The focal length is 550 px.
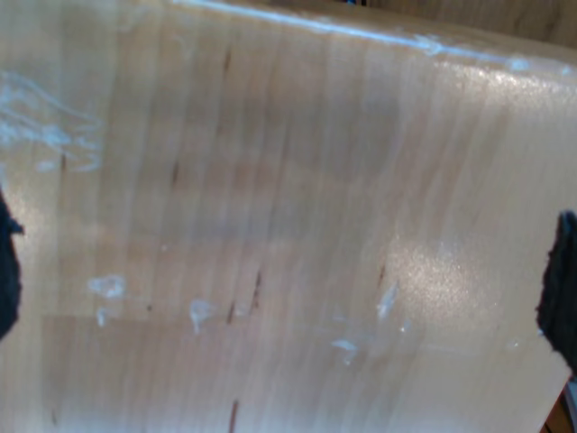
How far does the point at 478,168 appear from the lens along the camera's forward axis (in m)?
0.112

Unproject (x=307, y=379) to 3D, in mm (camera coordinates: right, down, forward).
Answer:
(3, 39, 131)

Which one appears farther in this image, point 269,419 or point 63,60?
point 269,419

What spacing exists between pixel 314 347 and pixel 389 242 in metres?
0.031

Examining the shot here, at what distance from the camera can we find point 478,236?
0.119m

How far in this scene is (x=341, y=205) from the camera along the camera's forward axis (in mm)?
112

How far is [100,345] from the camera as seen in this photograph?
0.393 feet

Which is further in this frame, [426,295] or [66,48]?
[426,295]

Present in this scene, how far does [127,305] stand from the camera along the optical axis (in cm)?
11.6

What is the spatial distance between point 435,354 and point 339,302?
29 mm

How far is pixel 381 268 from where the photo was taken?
12.0cm

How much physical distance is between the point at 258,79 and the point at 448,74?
0.116 ft

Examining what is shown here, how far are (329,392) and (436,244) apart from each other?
4.6cm

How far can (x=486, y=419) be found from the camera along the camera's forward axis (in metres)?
0.144

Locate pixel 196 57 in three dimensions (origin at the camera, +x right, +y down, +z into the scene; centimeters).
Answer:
(-1.7, -2.7, 9.6)

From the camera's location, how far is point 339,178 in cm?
11.0

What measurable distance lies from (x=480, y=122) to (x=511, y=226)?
1.02 inches

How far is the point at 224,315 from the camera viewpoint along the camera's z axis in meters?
0.120

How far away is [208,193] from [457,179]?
50 mm

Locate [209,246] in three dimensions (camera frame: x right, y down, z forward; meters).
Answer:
(-0.018, 0.007, 0.113)

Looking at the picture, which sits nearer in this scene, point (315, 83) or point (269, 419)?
point (315, 83)
